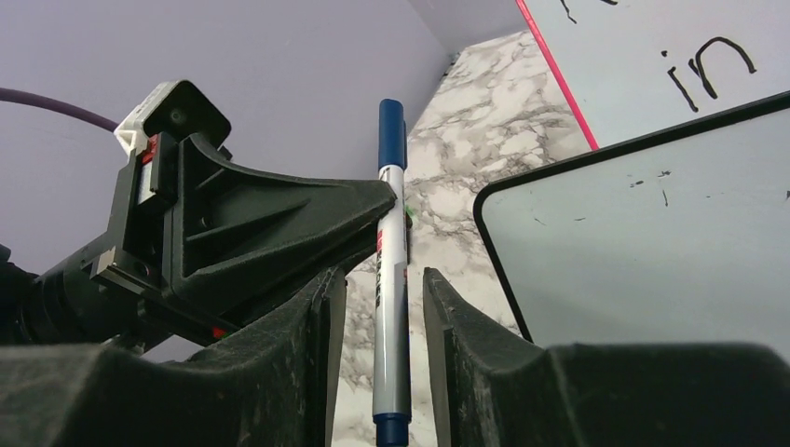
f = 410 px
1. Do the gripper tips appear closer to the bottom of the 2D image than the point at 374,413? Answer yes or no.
No.
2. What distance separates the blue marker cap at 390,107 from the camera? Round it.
18 centimetres.
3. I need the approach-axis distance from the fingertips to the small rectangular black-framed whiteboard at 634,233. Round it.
4 centimetres.
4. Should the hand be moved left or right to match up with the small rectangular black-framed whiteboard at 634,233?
Right.
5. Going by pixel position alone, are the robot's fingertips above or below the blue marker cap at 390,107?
Below.
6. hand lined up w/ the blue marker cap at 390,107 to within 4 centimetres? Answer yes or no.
Yes.
